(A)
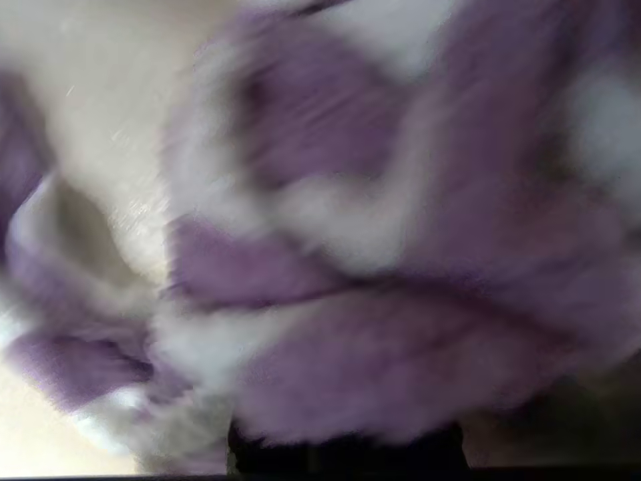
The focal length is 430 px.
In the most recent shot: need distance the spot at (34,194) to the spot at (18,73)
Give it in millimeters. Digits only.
51
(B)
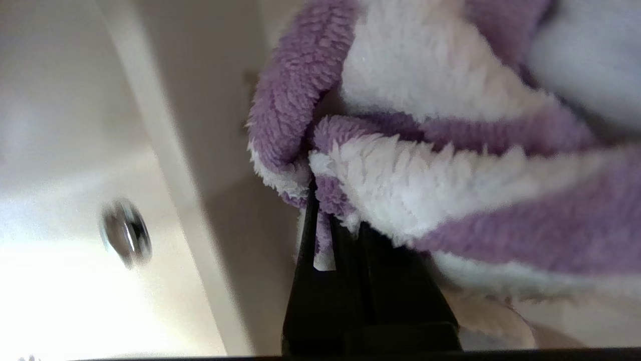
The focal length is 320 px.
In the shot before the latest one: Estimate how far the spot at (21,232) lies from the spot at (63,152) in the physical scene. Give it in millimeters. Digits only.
44
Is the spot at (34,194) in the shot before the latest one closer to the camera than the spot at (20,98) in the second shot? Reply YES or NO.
YES
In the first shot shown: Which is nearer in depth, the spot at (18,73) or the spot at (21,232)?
spot at (21,232)
